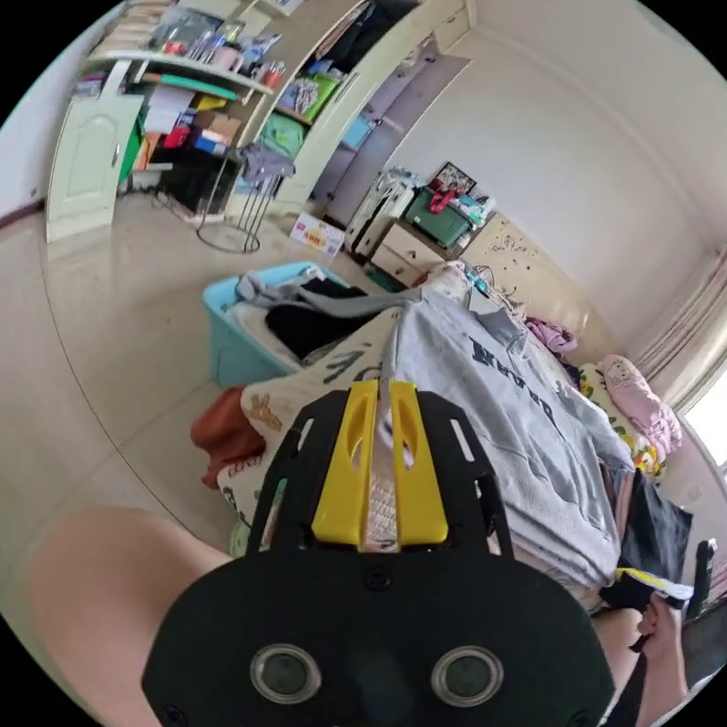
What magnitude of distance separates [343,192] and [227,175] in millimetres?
1738

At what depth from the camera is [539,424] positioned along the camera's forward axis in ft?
1.771

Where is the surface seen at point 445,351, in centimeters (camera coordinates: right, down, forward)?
(16.1, -2.5, 49.0)

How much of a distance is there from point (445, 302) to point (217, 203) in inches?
77.60

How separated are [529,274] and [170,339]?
315.5cm

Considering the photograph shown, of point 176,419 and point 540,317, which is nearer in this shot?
point 176,419

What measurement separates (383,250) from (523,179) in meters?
1.859

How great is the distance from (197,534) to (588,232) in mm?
3882

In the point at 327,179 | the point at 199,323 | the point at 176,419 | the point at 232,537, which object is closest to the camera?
the point at 232,537

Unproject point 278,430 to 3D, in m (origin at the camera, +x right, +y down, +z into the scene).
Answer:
(-0.116, 0.089, 0.331)

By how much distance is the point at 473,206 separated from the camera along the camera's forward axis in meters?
2.166

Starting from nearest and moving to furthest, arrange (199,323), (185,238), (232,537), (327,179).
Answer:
(232,537)
(199,323)
(185,238)
(327,179)

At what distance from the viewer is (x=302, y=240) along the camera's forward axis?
7.297 feet

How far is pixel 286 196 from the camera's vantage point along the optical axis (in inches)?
90.52

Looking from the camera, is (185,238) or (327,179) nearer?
(185,238)

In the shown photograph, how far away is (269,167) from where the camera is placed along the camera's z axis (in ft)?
4.082

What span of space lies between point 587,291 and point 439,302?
282.1 centimetres

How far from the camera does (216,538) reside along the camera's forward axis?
0.530 m

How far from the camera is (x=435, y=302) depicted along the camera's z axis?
2.718ft

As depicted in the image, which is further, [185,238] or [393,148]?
[393,148]

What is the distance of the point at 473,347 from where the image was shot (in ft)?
2.124

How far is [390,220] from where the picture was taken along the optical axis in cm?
229.7

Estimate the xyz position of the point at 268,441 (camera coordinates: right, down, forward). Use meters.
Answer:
(-0.141, 0.112, 0.354)
